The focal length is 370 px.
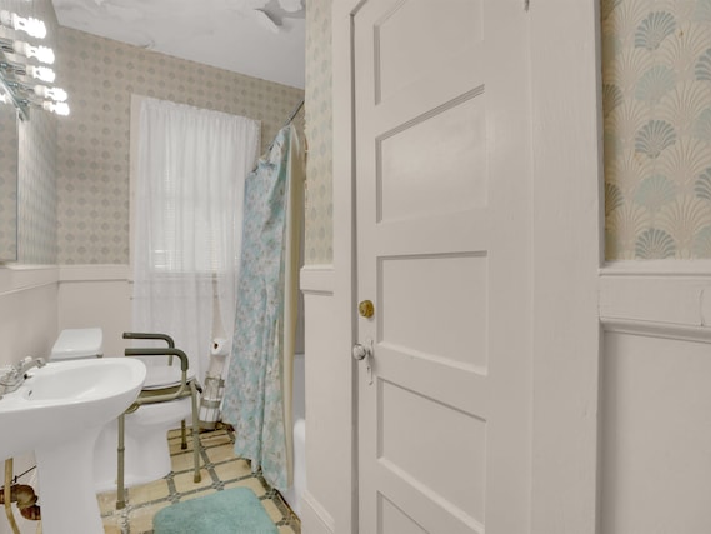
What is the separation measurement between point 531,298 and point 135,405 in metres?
1.92

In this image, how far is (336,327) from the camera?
1.40m

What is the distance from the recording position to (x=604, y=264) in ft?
2.14

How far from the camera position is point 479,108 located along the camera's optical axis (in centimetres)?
90

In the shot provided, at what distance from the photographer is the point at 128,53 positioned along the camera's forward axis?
8.31 ft

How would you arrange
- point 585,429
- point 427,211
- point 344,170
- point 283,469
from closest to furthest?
point 585,429, point 427,211, point 344,170, point 283,469

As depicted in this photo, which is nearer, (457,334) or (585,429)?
(585,429)

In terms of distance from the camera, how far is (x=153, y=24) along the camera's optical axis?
234 cm

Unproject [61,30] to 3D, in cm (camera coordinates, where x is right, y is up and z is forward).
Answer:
(-191, 154, 234)

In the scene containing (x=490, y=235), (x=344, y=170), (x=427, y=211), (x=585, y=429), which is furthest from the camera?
(x=344, y=170)

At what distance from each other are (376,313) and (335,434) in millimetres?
539

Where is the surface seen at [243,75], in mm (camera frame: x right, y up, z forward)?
(-904, 1530, 2919)

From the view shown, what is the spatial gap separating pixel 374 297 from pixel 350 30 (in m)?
0.96

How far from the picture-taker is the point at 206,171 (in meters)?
2.73

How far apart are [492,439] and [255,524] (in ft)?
4.54

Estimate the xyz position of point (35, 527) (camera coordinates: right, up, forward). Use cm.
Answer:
(-133, -108, 149)

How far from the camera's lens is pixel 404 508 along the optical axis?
3.58 ft

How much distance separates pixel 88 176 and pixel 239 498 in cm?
220

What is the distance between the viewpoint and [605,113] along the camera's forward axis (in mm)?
662

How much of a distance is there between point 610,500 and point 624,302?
35 centimetres

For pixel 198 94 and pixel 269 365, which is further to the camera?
pixel 198 94

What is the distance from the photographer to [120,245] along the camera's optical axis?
252 cm

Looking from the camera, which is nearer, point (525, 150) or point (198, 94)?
point (525, 150)
